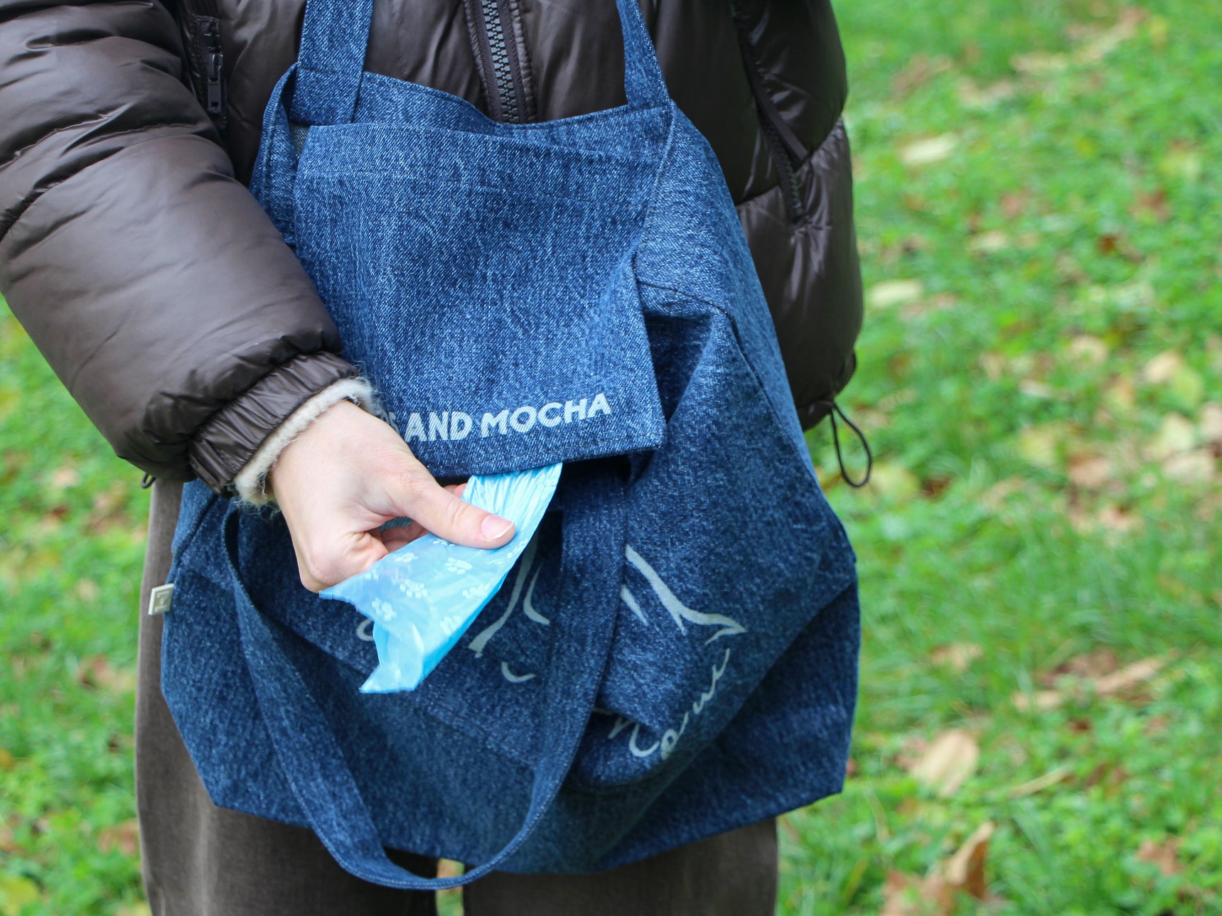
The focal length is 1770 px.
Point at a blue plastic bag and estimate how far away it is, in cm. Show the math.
Position in the image: (442, 583)
Endpoints: (362, 687), (556, 463)
Size in pixels = sqrt((556 - 362)^2 + (687 - 463)^2) = 296 px
True size: about 13.3 cm
Distance from the camera = focal length * true size / size in pixels = 1770 * 13.3 / 296 = 79.5 cm
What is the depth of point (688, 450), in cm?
81.5
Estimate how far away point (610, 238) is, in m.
0.85
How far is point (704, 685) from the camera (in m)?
0.84
